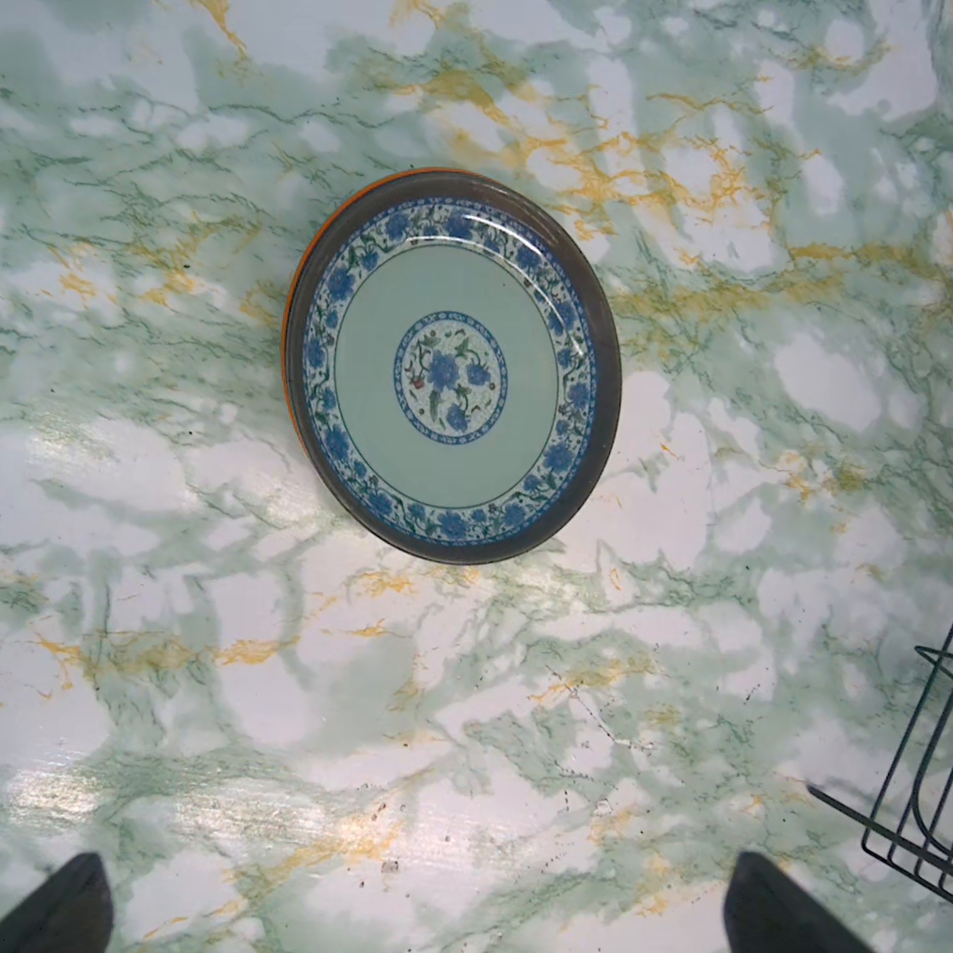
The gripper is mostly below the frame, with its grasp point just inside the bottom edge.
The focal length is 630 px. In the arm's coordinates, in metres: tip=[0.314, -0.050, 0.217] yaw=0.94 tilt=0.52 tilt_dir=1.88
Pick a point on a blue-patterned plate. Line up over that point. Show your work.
Blue-patterned plate: pixel (447, 373)
Spot straight below the gripper: (262, 623)
Error right in the image ~ 0.078 m
Error up in the image ~ 0.104 m
Image right, in the arm's axes = (cos(yaw), sin(yaw)) = (cos(0.94), sin(0.94)) = (0.590, 0.808)
Image up, in the arm's axes = (-sin(yaw), cos(yaw)) = (-0.808, 0.590)
Move = error right * image right + error up * image up = 0.078 * (0.590, 0.808) + 0.104 * (-0.808, 0.590) = (-0.038, 0.124) m
Goal = tip + move = (0.314, -0.050) + (-0.038, 0.124) = (0.276, 0.074) m
Distance to move = sqrt((-0.038)**2 + 0.124**2) = 0.130 m
Lined up before the move (within 0.02 m)? 0.130 >= 0.02, so no
